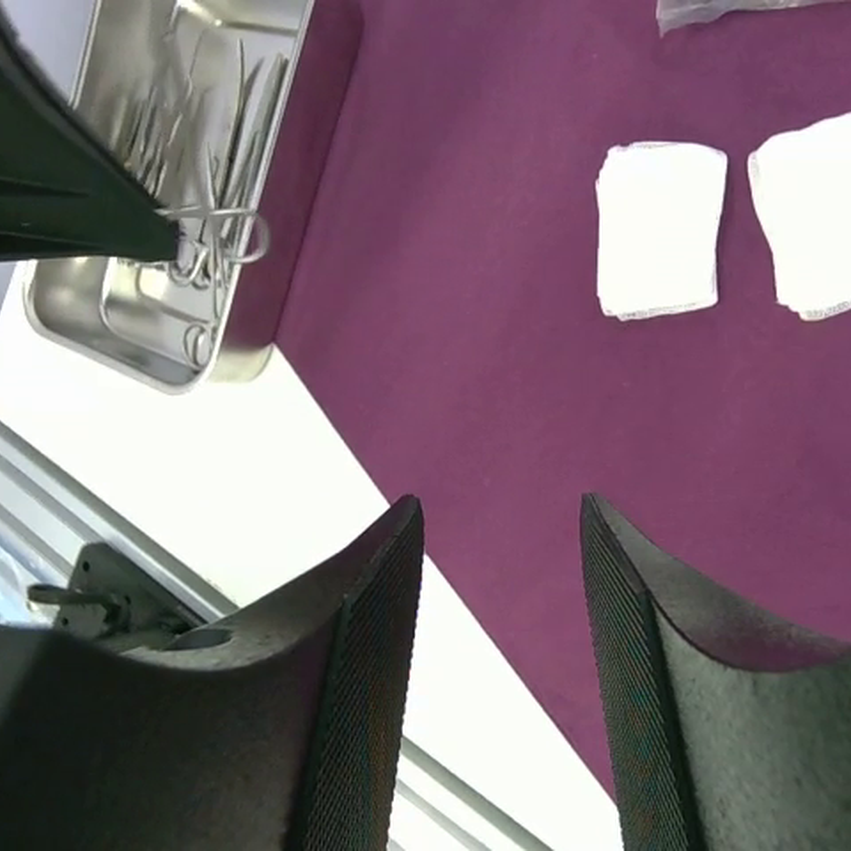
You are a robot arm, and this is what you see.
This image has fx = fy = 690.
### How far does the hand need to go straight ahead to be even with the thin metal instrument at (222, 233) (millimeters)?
Looks like 254 mm.

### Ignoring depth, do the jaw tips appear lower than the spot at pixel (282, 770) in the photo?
No.

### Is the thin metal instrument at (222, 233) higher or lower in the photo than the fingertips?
In the photo, the thin metal instrument at (222, 233) appears higher than the fingertips.

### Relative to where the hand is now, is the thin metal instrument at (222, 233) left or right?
I'd say left.

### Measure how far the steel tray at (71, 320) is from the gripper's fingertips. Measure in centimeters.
I'd put it at 37.8 cm.

